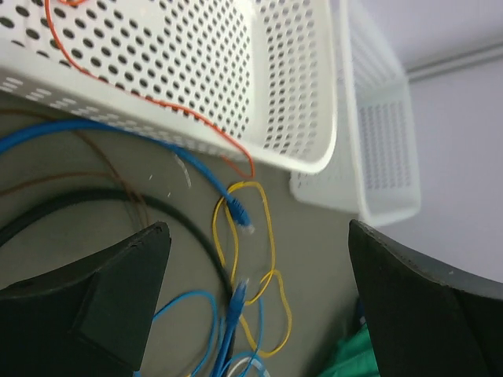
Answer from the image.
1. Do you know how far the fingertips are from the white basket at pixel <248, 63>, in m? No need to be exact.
0.25 metres
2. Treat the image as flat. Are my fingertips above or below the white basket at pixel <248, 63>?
below
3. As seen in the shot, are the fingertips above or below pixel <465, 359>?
above
